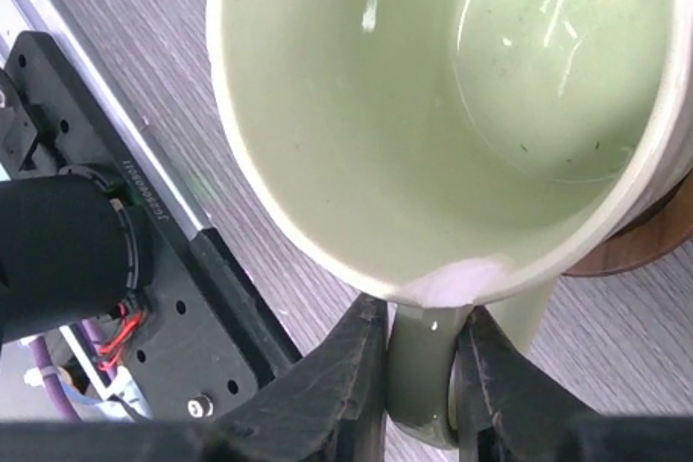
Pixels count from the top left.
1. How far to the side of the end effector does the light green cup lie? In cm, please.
1.2 cm right.
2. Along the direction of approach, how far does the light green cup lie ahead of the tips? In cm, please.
6.3 cm.
